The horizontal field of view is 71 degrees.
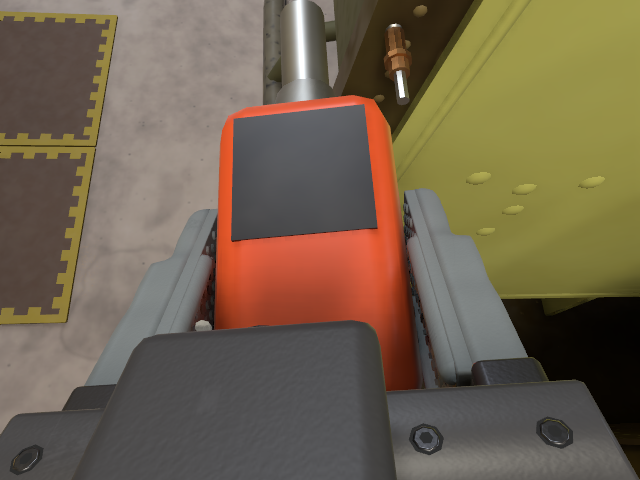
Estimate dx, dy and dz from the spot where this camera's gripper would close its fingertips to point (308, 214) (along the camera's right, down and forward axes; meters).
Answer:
(-0.002, -0.005, -0.034)

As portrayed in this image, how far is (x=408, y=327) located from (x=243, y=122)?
0.077 m

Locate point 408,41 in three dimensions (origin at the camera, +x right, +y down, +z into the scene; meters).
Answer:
(0.047, -0.105, 0.239)

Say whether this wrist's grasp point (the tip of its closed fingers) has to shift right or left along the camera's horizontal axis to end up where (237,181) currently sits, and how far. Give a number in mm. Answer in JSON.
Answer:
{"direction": "left", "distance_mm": 22}

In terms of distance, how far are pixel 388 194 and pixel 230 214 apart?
45mm

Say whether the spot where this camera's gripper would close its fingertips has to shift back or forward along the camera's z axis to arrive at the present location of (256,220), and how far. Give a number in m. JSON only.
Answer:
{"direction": "back", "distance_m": 0.033}

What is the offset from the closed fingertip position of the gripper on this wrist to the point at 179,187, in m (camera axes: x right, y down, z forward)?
(-0.474, -0.176, 1.369)

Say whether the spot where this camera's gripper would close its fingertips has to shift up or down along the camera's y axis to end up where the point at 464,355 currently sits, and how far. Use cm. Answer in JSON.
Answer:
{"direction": "down", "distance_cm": 2.5}

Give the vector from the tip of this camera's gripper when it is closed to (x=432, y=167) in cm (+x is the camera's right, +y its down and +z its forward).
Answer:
(8.9, -5.4, 19.0)

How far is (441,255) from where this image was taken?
11.5cm

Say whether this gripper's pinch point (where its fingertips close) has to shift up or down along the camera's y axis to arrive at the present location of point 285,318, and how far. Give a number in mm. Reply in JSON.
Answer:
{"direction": "down", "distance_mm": 22}

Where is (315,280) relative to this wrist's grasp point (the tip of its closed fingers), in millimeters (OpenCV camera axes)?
(0, 13, -41)

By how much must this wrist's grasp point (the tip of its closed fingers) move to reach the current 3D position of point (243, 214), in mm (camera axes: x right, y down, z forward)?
(-20, -5, -32)

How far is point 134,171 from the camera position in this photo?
5.042ft

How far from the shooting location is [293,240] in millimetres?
122

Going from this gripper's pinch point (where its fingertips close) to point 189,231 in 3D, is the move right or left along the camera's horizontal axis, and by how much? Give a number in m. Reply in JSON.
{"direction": "left", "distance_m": 0.039}

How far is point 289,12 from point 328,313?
0.406ft

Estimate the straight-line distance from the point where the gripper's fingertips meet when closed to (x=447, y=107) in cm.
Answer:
16.4

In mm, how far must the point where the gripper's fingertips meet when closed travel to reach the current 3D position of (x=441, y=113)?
166

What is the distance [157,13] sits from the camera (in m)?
1.807
